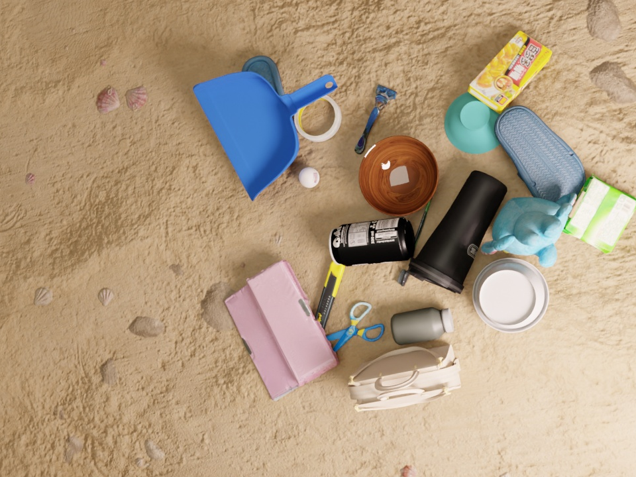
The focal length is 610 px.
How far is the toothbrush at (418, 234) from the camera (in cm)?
114.7
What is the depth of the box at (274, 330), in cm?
117.5
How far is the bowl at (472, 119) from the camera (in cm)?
111.7
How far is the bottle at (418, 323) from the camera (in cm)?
111.0
